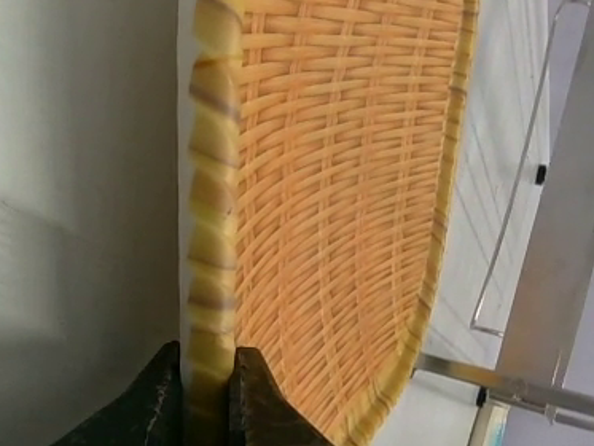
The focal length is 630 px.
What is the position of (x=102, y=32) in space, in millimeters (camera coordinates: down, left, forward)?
(-36, 37, 119)

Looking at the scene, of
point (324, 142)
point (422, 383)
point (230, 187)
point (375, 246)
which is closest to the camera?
point (230, 187)

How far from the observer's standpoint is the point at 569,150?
379 millimetres

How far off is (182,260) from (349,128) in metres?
0.104

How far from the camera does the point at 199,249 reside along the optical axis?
11.4 centimetres

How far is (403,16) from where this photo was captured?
221 millimetres

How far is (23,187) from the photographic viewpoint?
0.353ft

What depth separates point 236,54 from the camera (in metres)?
0.113

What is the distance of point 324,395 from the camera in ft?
0.677

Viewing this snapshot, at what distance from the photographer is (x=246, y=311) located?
0.513 ft

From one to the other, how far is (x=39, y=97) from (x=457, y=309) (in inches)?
15.98

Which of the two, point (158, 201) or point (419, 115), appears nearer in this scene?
point (158, 201)

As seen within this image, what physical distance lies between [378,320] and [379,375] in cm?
2.4

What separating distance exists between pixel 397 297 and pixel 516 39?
285 mm

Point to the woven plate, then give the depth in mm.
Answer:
(357,142), 212 mm

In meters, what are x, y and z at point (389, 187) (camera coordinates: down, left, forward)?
(-0.013, -0.034, 0.242)

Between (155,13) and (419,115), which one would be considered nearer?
(155,13)

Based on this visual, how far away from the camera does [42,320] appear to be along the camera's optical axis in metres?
0.115
